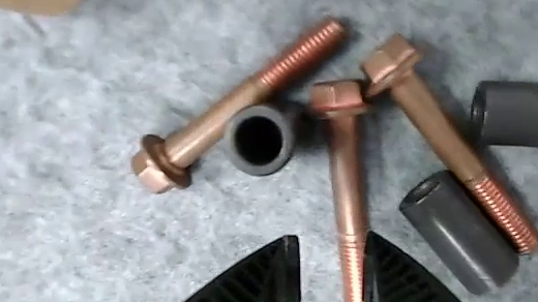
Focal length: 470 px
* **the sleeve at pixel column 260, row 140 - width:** 1.9 centimeters
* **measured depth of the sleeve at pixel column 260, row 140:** 14.1 centimeters
